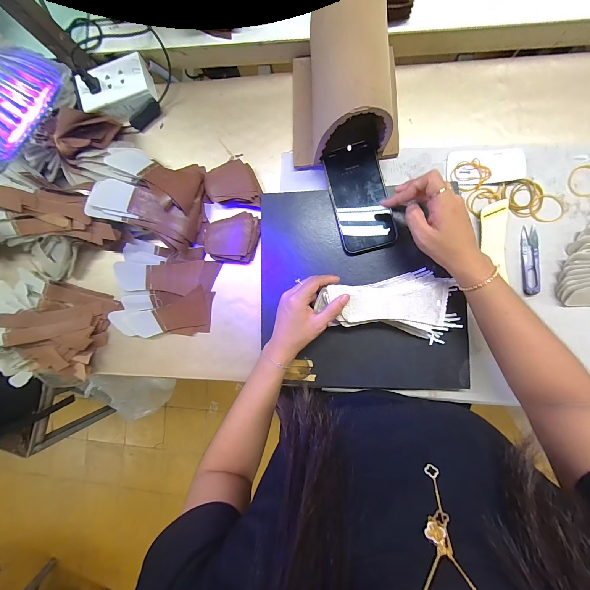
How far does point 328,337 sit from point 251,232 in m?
0.21

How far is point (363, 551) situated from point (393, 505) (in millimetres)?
36

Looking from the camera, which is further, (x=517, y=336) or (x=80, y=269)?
(x=80, y=269)

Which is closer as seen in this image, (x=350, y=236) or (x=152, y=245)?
(x=350, y=236)

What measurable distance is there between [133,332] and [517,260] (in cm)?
62.9

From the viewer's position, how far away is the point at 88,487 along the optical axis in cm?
129.9

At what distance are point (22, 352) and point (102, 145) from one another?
1.250ft

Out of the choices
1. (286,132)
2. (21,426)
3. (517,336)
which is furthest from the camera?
(21,426)

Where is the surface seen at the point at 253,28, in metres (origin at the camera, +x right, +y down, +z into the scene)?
(-0.066, -0.429, 0.429)

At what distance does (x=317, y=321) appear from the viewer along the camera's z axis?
1.161ft

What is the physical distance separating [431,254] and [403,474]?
0.782ft

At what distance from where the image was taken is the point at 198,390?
1216 millimetres

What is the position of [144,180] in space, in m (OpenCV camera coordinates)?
(-0.235, -0.179, 0.416)

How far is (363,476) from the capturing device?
20.8 cm

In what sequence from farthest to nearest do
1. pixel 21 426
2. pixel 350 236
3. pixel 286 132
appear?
pixel 21 426
pixel 286 132
pixel 350 236

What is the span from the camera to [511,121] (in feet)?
1.33

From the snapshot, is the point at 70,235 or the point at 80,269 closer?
the point at 70,235

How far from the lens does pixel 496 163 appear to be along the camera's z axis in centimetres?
40.0

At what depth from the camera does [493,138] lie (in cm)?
40.7

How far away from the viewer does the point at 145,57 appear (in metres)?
0.46

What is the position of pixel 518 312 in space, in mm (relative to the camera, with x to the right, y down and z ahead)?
(266, 21, 317)

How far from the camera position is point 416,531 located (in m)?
0.17

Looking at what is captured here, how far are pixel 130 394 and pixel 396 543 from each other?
0.67m
